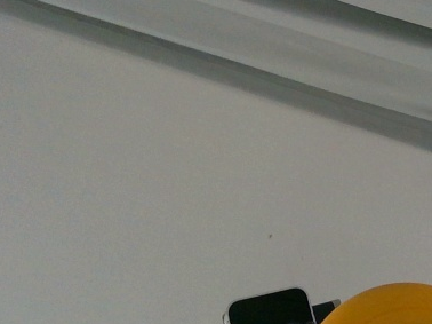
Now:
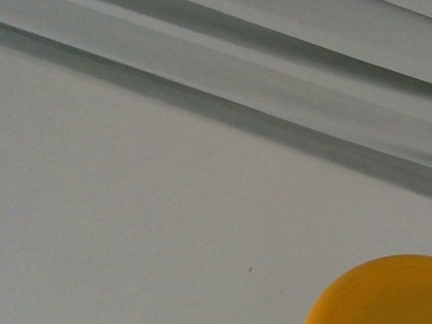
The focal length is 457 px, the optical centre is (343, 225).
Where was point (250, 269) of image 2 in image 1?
[269, 236]
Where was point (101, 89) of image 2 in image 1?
[110, 58]
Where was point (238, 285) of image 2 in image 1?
[257, 253]
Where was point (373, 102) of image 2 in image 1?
[389, 58]
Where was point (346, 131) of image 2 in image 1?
[362, 91]
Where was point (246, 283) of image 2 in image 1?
[265, 250]
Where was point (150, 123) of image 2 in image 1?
[162, 90]
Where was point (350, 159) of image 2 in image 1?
[367, 121]
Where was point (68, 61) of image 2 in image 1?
[76, 29]
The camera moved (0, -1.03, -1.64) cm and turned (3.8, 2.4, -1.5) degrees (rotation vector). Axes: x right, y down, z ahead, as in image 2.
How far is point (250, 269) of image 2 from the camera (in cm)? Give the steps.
Same point in image 1: (269, 236)
Lens distortion: small
Without the rotation = (269, 236) rotated by (-3.8, -2.4, 1.5) degrees = (248, 264)
Parallax in y = 264 − 269 = -5 px, too small to triangulate
Estimated depth ≈ 83.4 cm
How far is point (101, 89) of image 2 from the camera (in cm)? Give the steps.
Same point in image 1: (110, 58)
Lens distortion: small
Without the rotation = (110, 58) rotated by (-3.8, -2.4, 1.5) degrees = (95, 82)
Parallax in y = 82 − 89 = -7 px, too small to triangulate
Estimated depth ≈ 85.0 cm
